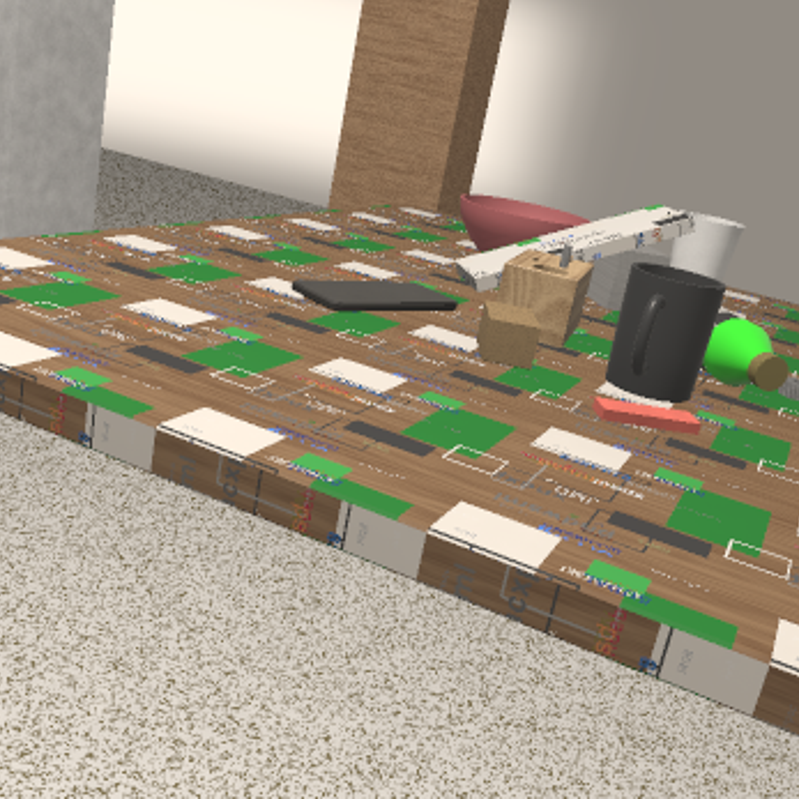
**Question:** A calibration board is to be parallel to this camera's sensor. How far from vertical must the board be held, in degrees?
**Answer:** 18

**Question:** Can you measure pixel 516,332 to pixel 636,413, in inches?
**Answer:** 5

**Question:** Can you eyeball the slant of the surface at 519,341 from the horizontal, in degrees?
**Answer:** 90

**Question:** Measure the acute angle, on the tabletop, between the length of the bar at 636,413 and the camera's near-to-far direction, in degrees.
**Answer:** 82

